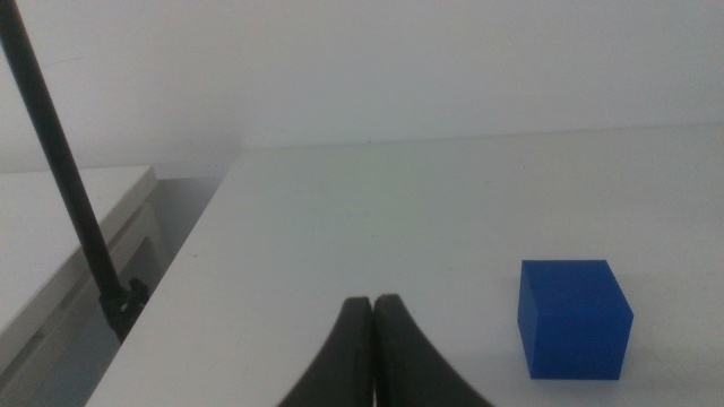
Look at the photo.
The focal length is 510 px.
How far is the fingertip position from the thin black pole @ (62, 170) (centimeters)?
37.6
